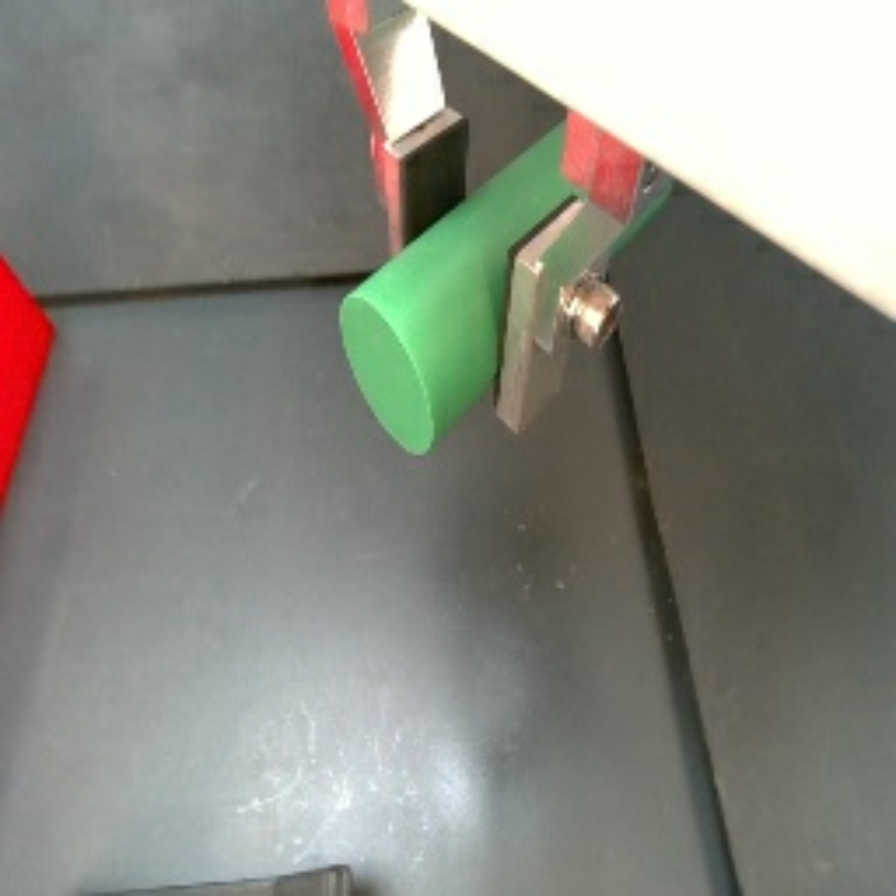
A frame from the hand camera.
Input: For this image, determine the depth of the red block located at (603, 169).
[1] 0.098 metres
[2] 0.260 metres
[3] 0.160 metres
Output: 1
